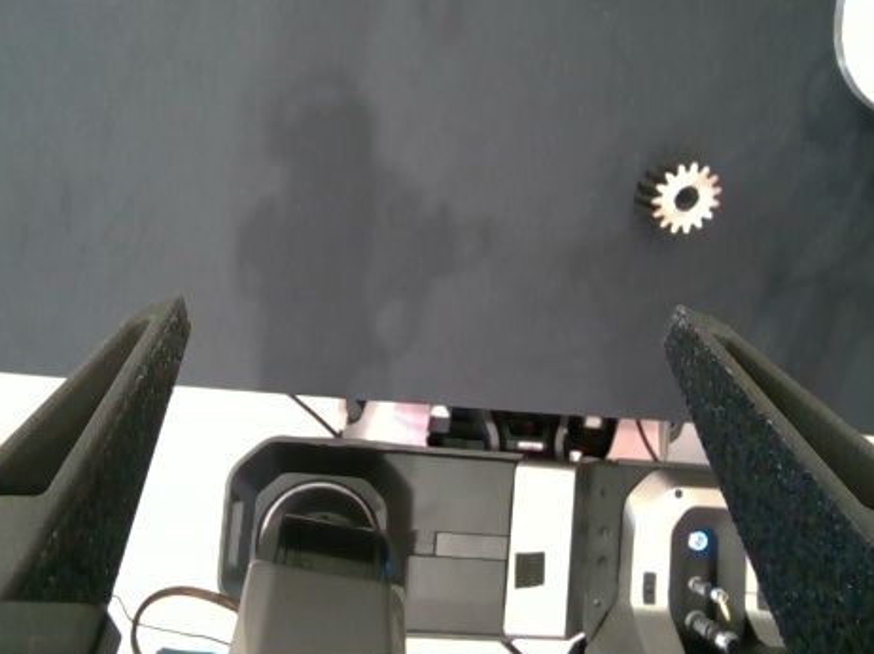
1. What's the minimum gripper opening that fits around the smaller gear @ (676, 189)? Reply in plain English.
The smaller gear @ (676, 189) has a width of 44 millimetres.
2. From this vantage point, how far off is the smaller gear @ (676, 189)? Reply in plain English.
The smaller gear @ (676, 189) appears at a camera distance of 364 millimetres.
